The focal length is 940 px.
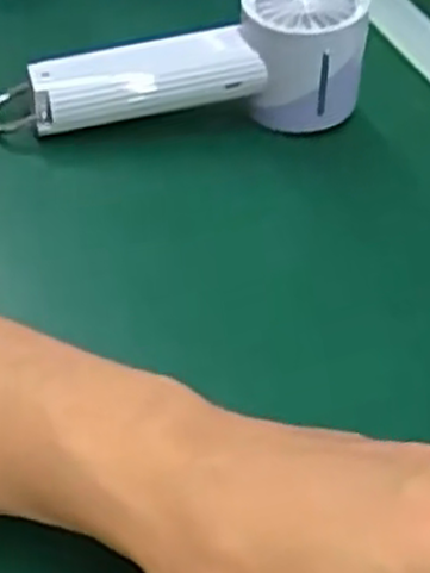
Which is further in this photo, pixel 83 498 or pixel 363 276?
pixel 363 276

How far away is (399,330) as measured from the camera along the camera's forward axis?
540 millimetres

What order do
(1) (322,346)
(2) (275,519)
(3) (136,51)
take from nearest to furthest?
(2) (275,519)
(3) (136,51)
(1) (322,346)

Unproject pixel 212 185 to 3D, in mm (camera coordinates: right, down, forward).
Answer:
(-2, -54, 506)

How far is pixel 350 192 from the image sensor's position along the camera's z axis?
524 millimetres

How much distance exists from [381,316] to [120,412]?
0.297 metres

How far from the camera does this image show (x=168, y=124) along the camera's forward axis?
490 mm

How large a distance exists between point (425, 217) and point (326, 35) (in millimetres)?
122

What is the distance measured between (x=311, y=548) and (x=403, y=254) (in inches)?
12.49

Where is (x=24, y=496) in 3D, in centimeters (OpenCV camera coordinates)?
(-5.6, 6.1, 26.9)

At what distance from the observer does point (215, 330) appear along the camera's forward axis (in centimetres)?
54.6

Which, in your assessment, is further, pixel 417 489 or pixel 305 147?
pixel 305 147

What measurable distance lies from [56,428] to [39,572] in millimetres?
61

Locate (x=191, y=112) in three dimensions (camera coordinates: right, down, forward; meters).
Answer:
(-0.013, -0.089, 0.489)

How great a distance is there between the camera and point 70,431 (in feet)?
0.851

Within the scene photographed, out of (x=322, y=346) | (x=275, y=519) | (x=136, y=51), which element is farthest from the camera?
(x=322, y=346)

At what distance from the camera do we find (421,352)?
1.787 feet

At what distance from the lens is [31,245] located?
1.732 feet

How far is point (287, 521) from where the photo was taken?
0.242 metres

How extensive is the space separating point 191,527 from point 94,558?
0.059 meters

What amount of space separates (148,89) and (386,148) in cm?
13.8

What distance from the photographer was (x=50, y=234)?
51.5 centimetres

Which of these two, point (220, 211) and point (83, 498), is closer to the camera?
point (83, 498)
